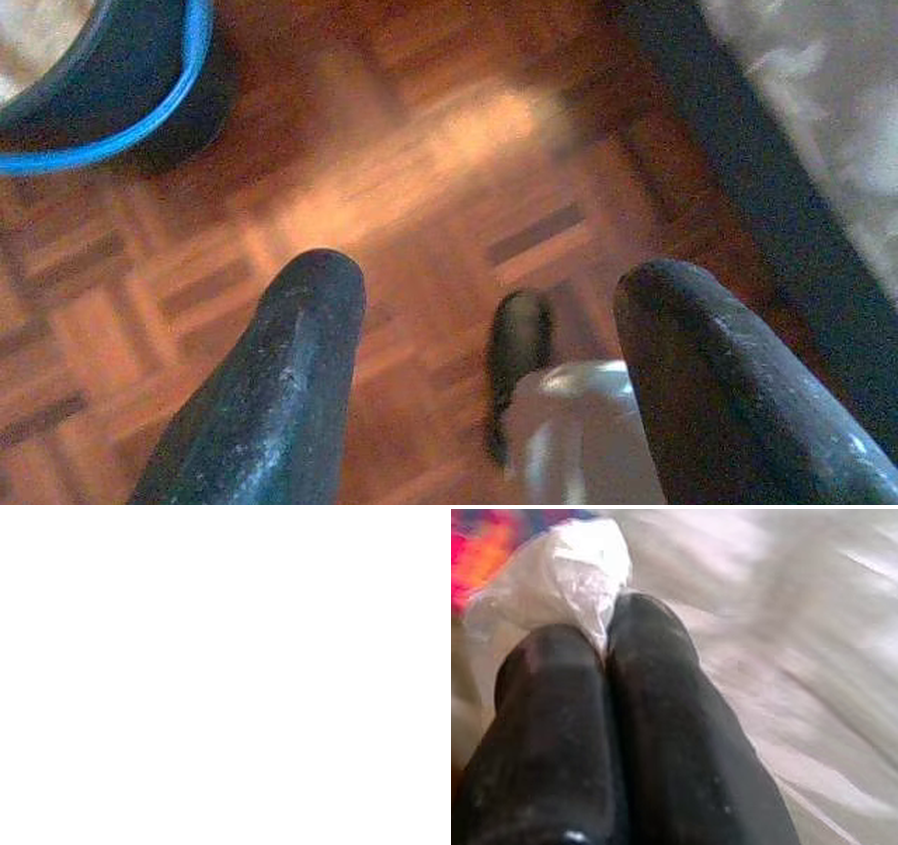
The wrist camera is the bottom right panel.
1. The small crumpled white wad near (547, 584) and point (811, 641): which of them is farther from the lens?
point (811, 641)
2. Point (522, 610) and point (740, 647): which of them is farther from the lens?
point (740, 647)
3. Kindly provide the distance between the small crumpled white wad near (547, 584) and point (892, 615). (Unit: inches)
10.1
